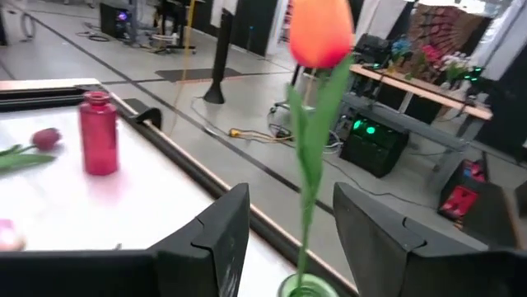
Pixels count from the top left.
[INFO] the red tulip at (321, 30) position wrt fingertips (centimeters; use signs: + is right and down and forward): 2, -7, 5
